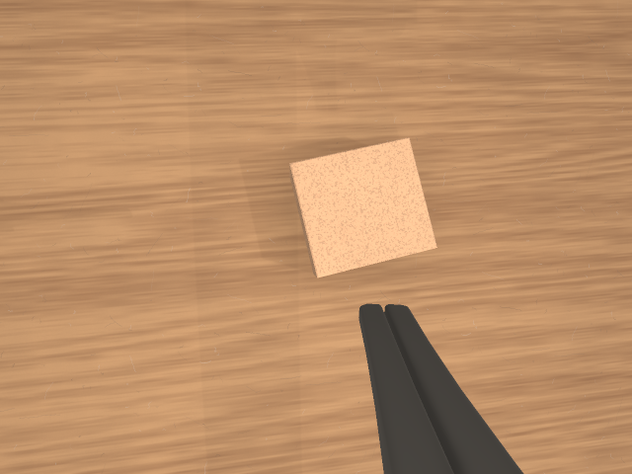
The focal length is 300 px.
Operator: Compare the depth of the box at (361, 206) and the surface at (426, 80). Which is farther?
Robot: the surface at (426, 80)
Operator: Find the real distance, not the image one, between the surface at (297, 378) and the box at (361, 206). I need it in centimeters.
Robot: 12.9 cm
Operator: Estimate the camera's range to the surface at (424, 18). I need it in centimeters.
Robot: 23.6 cm
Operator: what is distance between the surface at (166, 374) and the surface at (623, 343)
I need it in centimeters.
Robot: 34.3 cm
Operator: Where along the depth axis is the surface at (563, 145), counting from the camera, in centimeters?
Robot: 24.0 cm
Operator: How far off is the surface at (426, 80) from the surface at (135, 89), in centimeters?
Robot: 21.5 cm
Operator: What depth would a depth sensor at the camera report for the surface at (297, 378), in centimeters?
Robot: 21.5 cm
